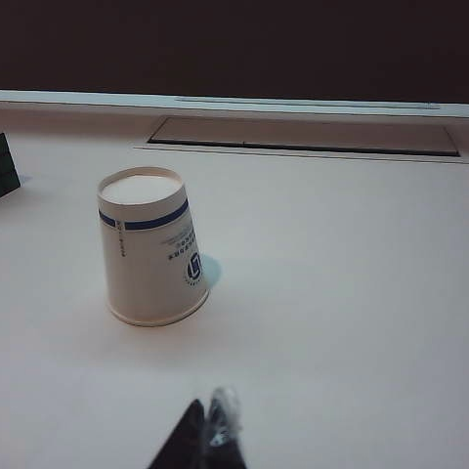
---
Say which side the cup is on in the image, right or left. left
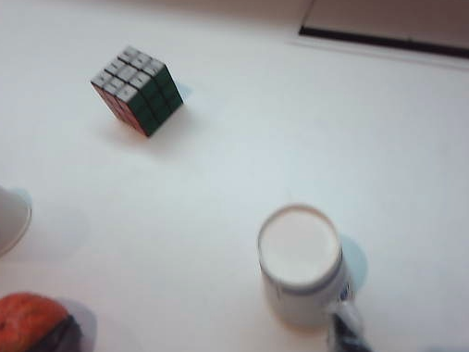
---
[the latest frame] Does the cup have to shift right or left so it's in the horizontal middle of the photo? left
